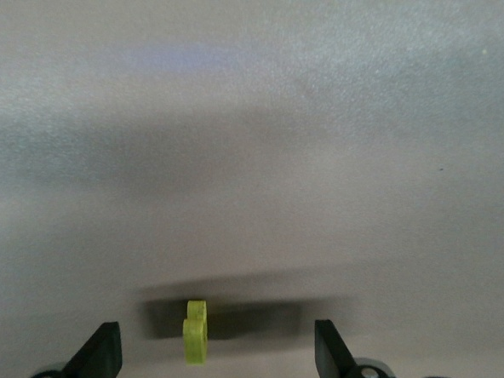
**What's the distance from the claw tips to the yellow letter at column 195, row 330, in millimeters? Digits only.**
27

